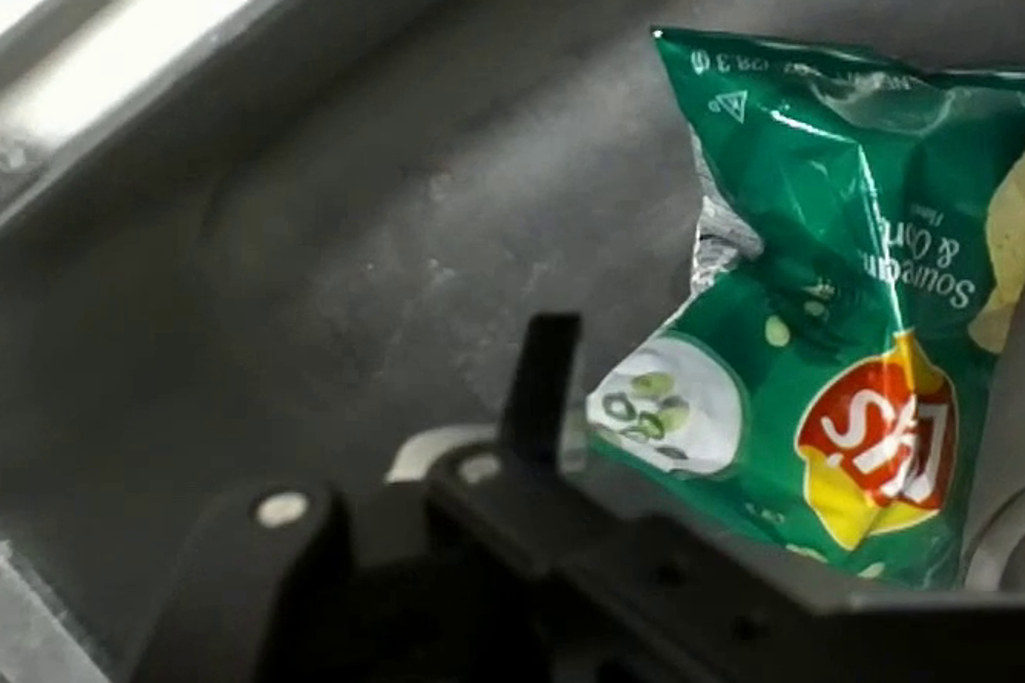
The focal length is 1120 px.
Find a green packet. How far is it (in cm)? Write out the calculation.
Location: (790, 405)
Edges: (794, 549), (886, 59)
Size in the image = sqrt((886 - 794)^2 + (549 - 59)^2) = 499 px
Actual size: about 12.3 cm
Distance = focal length * actual size / size in the image = 1120 * 12.3 / 499 = 27.6 cm
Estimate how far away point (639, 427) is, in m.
0.263
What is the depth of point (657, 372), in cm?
26.6
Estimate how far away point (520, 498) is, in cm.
10.8
